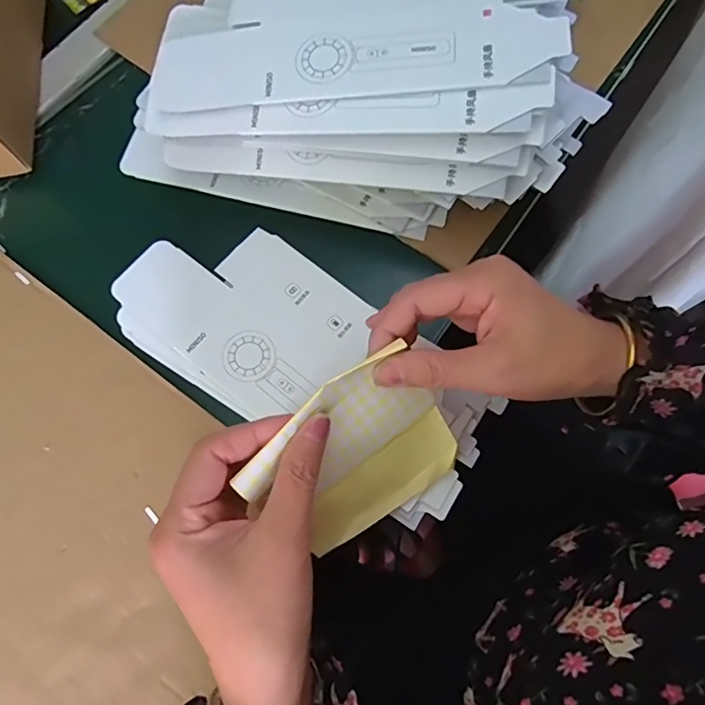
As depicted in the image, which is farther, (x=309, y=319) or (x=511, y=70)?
(x=309, y=319)

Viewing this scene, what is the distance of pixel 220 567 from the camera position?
22.6 cm

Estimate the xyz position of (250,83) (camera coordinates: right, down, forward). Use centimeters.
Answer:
(-7.0, -18.6, 34.6)

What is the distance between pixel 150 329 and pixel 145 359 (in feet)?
0.078

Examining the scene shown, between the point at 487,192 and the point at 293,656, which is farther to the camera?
the point at 487,192

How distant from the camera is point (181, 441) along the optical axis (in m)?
0.360

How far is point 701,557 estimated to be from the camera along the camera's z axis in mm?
224

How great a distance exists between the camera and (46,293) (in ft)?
1.297

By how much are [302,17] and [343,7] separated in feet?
0.095

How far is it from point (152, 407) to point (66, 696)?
18.6cm

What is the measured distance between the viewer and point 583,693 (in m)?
0.213

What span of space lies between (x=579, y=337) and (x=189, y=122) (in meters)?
0.297

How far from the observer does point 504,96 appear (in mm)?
318

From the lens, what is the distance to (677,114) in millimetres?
572

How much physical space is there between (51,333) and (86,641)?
21.9 centimetres

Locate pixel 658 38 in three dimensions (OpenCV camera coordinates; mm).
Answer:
(364, -373, 594)

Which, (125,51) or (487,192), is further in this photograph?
(125,51)

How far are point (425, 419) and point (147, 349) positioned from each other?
0.722 feet

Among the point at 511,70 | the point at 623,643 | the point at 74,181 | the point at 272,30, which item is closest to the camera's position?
the point at 623,643

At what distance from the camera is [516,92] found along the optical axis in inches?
12.49

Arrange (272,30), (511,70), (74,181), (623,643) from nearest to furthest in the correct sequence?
(623,643), (511,70), (272,30), (74,181)

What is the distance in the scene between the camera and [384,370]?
27.4 centimetres

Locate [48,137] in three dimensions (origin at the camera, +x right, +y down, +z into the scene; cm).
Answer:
(-27.2, -19.2, 44.6)
